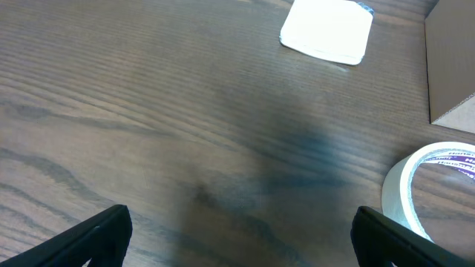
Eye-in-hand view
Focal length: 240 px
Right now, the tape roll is 7 inches from the gripper tips.
